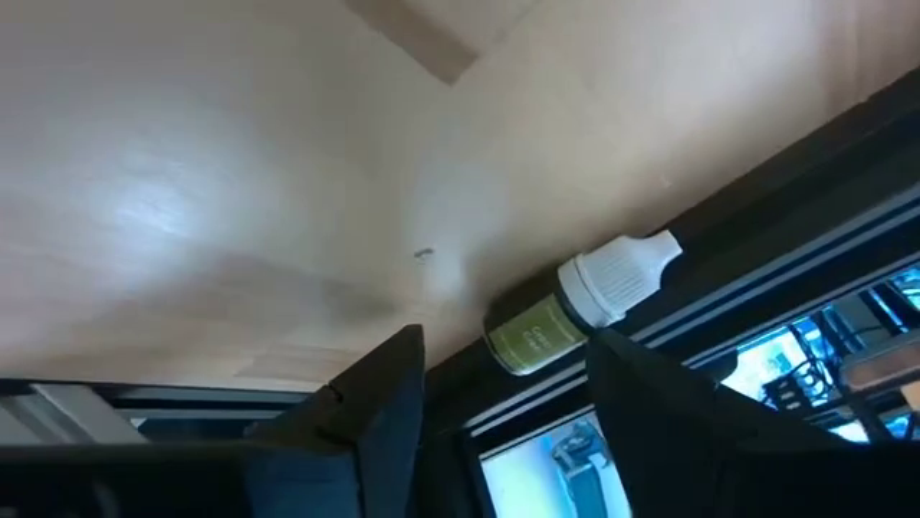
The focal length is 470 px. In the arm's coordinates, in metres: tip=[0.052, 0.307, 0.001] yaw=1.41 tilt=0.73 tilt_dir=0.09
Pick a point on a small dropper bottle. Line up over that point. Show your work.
Small dropper bottle: pixel (575, 311)
Spot straight below the gripper: (504, 333)
Gap right in the image ≈ 0.016 m
Gap up in the image ≈ 0.009 m
Image right, in the arm's axes = (cos(yaw), sin(yaw)) = (cos(1.41), sin(1.41)) = (0.160, 0.987)
Image up, in the arm's axes = (-sin(yaw), cos(yaw)) = (-0.987, 0.160)
Move = gap right × image right + gap up × image up = 0.016 × (0.160, 0.987) + 0.009 × (-0.987, 0.160) = (-0.006, 0.017) m
Goal = tip + move = (0.052, 0.307) + (-0.006, 0.017) = (0.046, 0.324) m
Distance to move = √((-0.006)² + 0.017²) = 0.018 m
Lined up already (within 0.02 m)? 0.018 < 0.02, so yes
